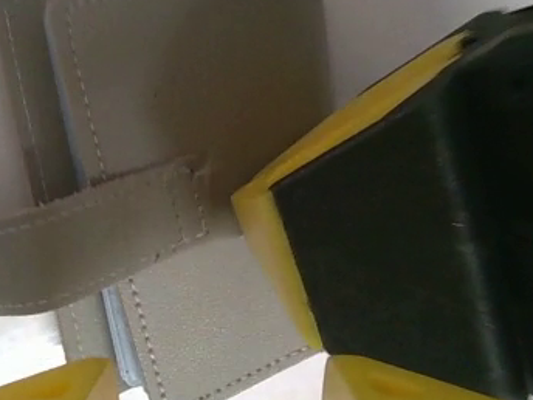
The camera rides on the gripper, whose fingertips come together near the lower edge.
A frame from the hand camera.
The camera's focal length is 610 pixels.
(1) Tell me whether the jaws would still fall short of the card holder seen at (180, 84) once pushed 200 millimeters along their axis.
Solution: no
